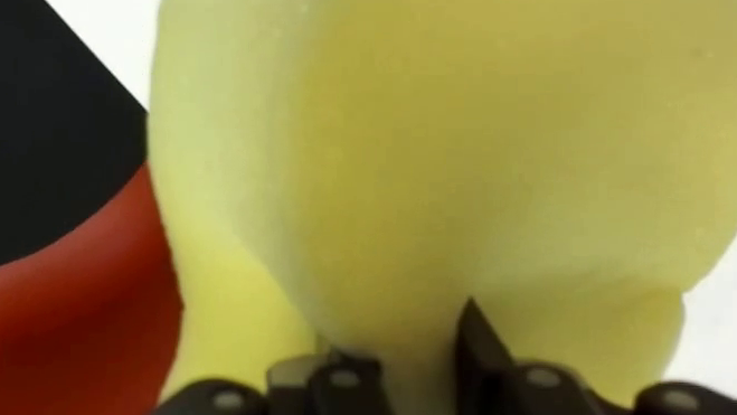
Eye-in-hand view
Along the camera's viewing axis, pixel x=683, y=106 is 151 millimeters out.
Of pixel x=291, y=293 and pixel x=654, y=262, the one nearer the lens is pixel x=291, y=293.
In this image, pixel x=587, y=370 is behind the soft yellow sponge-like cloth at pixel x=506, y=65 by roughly 32 millimeters.
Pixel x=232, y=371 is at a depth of 158 millimeters.
